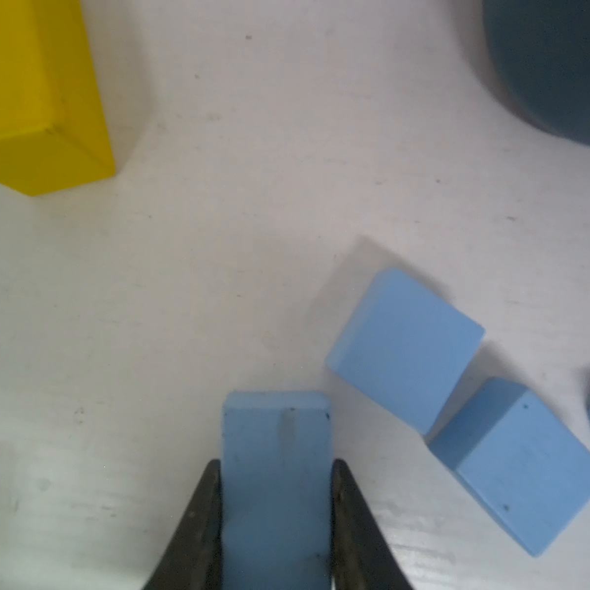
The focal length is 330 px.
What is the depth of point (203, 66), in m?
0.100
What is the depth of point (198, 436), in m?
0.098
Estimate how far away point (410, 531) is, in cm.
9.7
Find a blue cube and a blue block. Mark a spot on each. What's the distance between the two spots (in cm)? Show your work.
Blue cube: pixel (518, 459), depth ≈ 8.5 cm
Blue block: pixel (407, 345), depth ≈ 8.5 cm
Offset in the image plane ≈ 3.9 cm
Depth offset = 8.5 - 8.5 = 0.0 cm
Total distance = √(offset in the image plane² + depth offset²) = √(3.9² + 0.0²) = 3.9 cm
